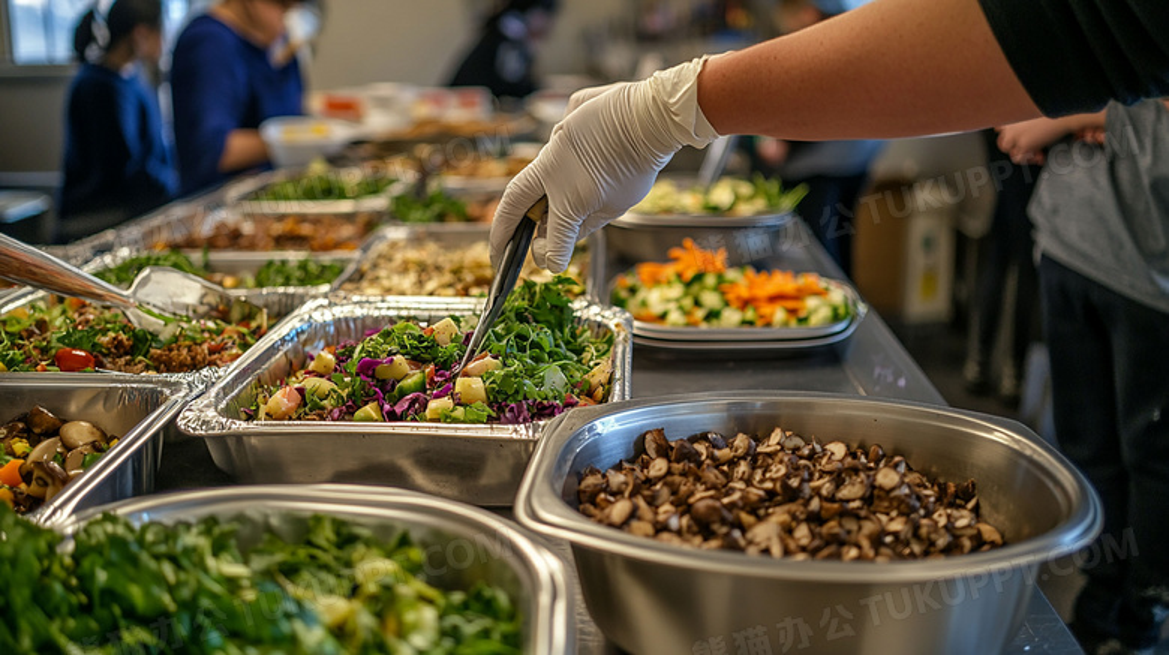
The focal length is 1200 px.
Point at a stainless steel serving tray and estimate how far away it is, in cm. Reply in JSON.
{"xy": [372, 441], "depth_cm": 74.4}
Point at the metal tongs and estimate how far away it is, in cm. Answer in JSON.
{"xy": [505, 279], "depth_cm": 86.0}
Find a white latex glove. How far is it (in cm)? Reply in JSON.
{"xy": [603, 159], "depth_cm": 82.2}
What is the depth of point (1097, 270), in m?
1.077
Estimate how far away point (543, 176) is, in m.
0.845
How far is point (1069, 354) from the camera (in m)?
1.146
